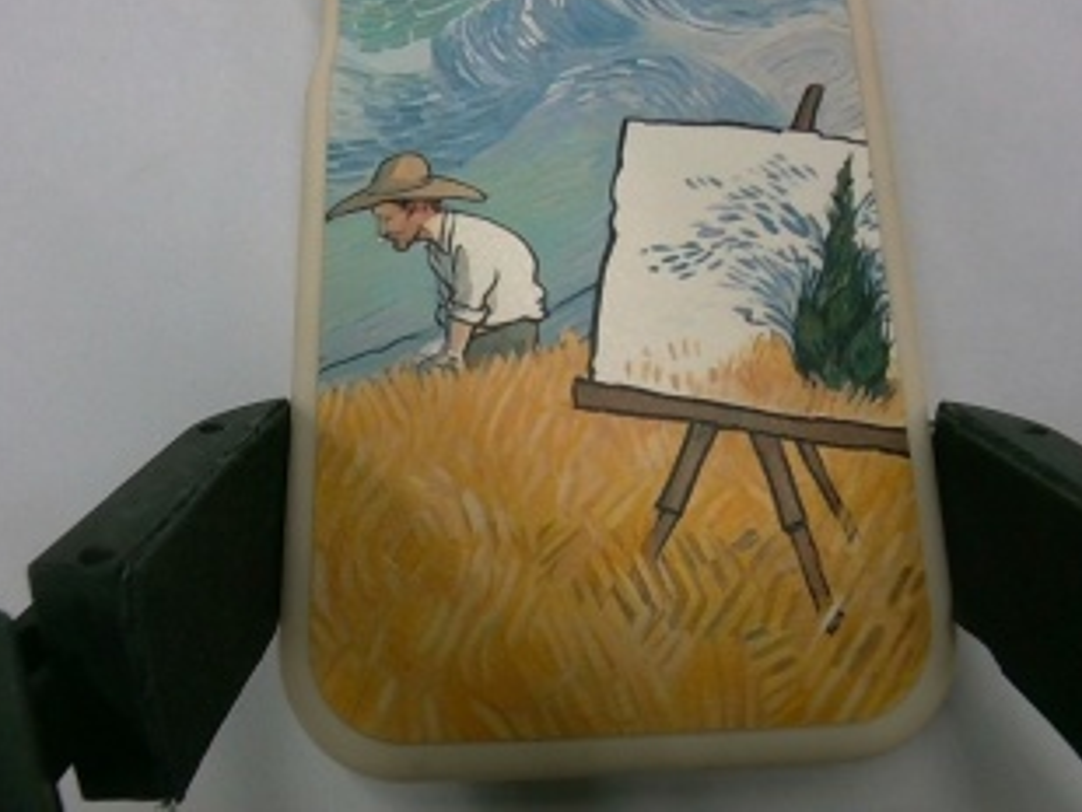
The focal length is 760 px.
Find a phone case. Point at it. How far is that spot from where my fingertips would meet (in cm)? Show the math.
Where the fingertips would meet: at (605, 435), depth ≈ 11.2 cm
Phone case: at (614, 582), depth ≈ 8.2 cm
Forward = object depth − fingertip depth = 8.2 − 11.2 = -3.0 cm
Right of the fingertips ≈ -0.1 cm
Down from the fingertips ≈ 1.4 cm
Total distance = √(forward² + right² + down²) = √((-3.0)² + (-0.1)² + 1.4²) = 3.3 cm
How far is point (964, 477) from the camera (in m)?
0.08
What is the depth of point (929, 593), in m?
0.08
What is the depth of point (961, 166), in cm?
11.9
